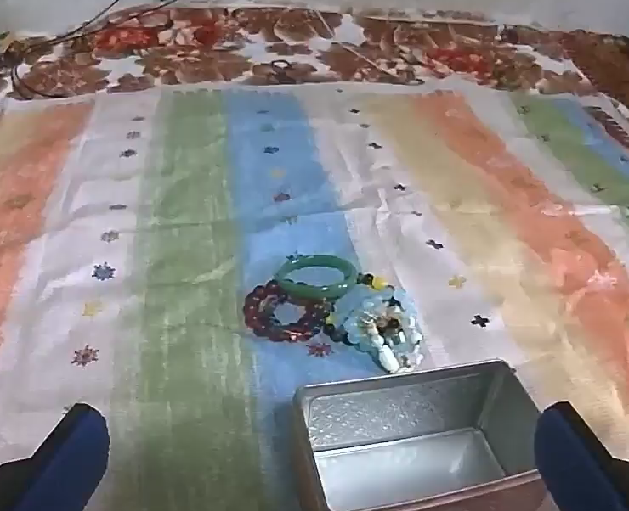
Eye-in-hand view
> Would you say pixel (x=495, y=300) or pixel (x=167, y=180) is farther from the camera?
Pixel (x=167, y=180).
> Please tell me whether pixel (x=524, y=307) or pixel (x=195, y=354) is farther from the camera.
Pixel (x=524, y=307).
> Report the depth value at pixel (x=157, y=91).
About 83 cm.
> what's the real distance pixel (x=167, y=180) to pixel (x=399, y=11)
About 77 cm.
